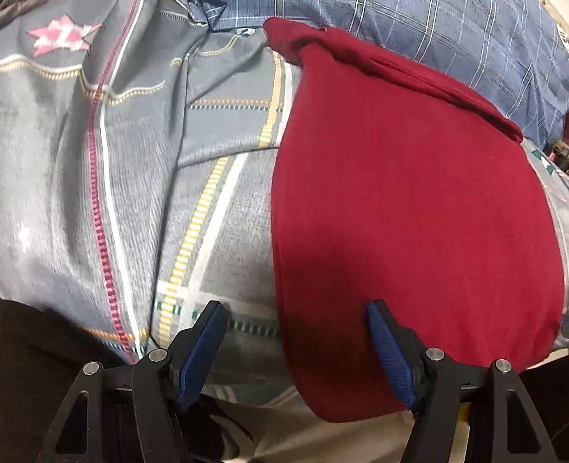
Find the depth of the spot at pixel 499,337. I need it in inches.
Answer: 5.4 inches.
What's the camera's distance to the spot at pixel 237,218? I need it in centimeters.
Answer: Its depth is about 14.1 centimeters.
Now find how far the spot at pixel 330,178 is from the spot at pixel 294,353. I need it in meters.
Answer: About 0.108 meters.
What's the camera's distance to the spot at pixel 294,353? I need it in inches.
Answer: Depth: 4.9 inches.
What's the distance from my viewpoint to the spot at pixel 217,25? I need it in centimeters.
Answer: I'd say 34.4 centimeters.
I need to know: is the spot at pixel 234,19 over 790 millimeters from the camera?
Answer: No.
